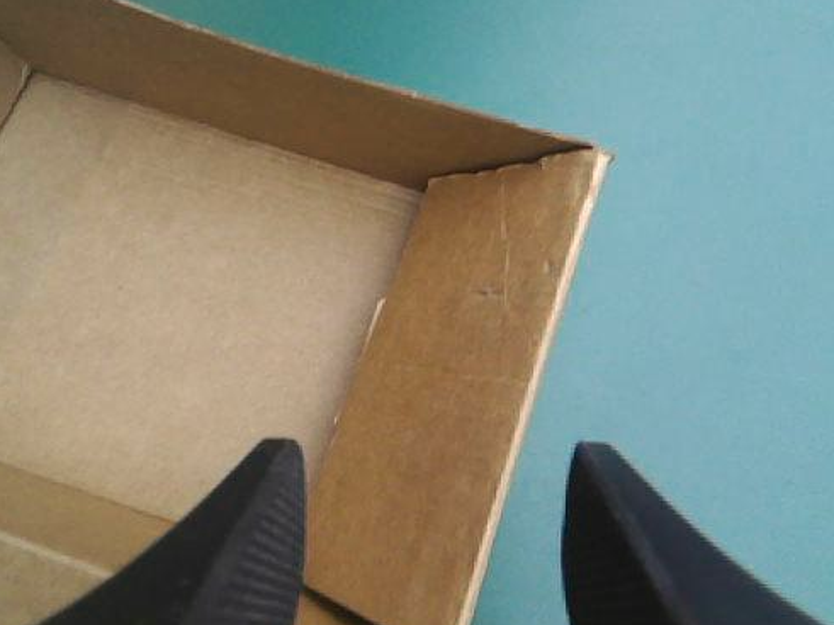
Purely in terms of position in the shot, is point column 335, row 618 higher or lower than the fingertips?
lower
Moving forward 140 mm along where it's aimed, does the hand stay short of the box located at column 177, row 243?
yes
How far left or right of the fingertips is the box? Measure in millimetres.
left 118 mm
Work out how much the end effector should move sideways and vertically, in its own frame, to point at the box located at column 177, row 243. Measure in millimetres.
left 118 mm; down 49 mm
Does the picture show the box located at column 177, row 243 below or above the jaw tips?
above
